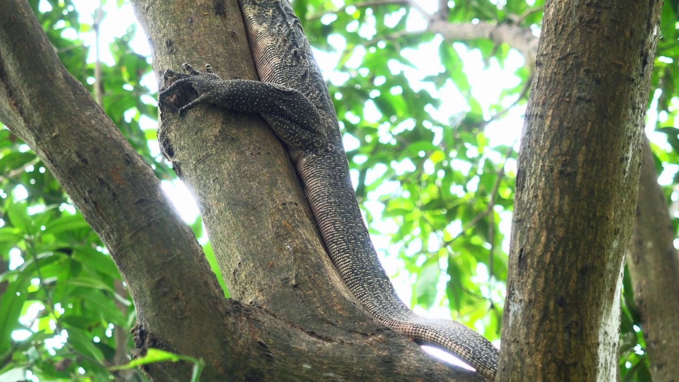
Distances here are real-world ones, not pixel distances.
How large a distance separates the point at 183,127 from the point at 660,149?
719 centimetres

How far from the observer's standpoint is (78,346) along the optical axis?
2.82 meters

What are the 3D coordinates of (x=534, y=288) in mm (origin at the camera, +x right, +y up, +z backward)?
(619, -310, -1918)

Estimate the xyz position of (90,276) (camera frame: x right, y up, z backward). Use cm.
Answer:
(-149, -51, -362)

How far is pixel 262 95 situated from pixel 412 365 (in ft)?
5.83

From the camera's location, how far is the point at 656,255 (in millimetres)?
4078

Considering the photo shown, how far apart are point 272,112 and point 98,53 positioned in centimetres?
210

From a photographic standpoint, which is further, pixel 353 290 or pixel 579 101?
pixel 353 290

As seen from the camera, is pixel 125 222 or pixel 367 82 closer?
pixel 125 222

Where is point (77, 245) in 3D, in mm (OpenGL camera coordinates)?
(-1505, -313, -3482)

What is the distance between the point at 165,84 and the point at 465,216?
3777 mm

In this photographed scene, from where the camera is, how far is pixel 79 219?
358cm

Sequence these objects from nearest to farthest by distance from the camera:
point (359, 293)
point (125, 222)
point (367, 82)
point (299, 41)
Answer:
point (125, 222), point (359, 293), point (299, 41), point (367, 82)

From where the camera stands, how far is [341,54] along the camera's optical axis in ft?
23.0

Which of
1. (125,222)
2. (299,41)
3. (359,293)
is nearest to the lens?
(125,222)

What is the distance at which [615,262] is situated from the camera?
2002 millimetres

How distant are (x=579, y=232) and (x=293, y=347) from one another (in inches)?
40.4

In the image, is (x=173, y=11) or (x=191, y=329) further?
(x=173, y=11)

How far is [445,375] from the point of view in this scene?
220cm

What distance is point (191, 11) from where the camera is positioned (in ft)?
11.0

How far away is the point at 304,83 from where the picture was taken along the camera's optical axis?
14.5ft

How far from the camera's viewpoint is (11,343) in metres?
2.68

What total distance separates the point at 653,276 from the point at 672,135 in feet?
3.73
